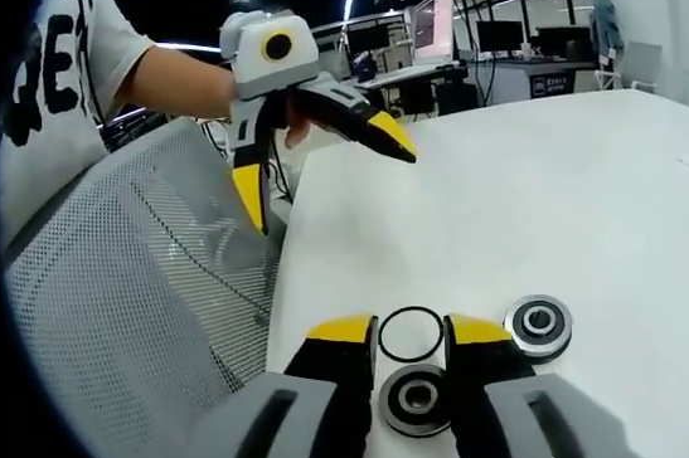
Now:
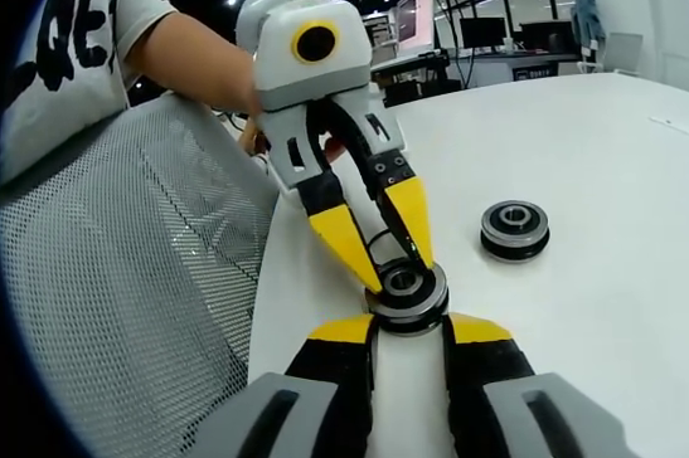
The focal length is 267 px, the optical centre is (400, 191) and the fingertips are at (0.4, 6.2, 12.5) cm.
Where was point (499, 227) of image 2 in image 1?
[523, 334]
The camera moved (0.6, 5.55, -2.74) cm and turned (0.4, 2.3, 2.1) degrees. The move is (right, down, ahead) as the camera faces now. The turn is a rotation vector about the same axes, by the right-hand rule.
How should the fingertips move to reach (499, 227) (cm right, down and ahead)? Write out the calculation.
Same point in image 1: (523, 334)
Lens distortion: too large to triangulate
Estimated depth ≈ 14.9 cm
Right of the camera ≈ 5.8 cm
Down from the camera ≈ 2.1 cm
From the fingertips = (right, down, depth) − fingertips = (5.8, 2.1, 14.9) − (0.4, 6.2, 12.5) = (5.4, -4.1, 2.4) cm
If I closed now, would that point be between the fingertips? no
